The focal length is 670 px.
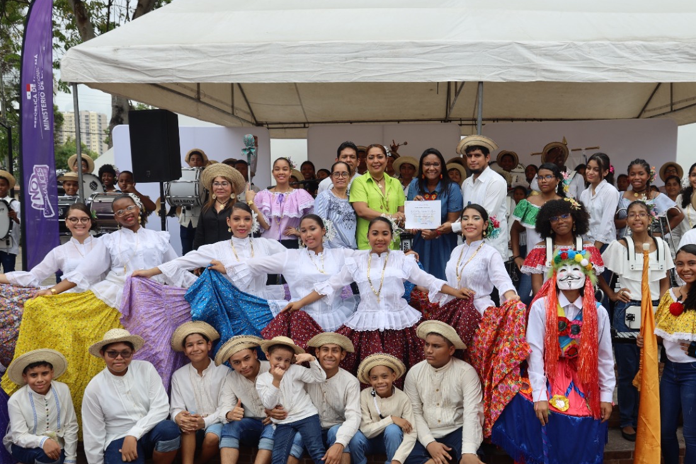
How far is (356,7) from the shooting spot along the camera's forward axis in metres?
7.80

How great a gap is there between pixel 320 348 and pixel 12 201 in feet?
19.6

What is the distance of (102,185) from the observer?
9.86 metres

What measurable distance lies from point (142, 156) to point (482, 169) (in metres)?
3.81

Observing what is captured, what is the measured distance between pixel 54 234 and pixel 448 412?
195 inches

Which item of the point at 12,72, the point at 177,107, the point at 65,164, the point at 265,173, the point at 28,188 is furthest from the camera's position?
the point at 65,164

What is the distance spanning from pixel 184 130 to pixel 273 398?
784 cm

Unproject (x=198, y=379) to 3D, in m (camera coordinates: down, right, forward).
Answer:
(1.05, -1.05, 4.79)

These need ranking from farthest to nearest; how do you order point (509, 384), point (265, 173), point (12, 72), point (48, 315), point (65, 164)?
1. point (65, 164)
2. point (12, 72)
3. point (265, 173)
4. point (48, 315)
5. point (509, 384)

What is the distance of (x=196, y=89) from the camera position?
909cm

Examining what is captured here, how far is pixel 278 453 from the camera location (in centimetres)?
432

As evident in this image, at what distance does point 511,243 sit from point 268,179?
602cm

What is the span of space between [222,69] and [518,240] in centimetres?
306

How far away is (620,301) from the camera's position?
4.74 meters

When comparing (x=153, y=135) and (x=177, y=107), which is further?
(x=177, y=107)

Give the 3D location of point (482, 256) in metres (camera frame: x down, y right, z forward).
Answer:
(0.18, 0.99, 4.86)

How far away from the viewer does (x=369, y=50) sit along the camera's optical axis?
19.5 feet

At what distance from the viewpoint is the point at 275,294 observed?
549 cm

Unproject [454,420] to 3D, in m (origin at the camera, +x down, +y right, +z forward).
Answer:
(1.27, 0.72, 4.40)

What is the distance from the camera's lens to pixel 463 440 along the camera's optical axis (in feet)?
13.9

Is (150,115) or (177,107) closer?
(150,115)

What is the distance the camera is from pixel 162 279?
540cm

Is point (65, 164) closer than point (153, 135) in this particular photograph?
No
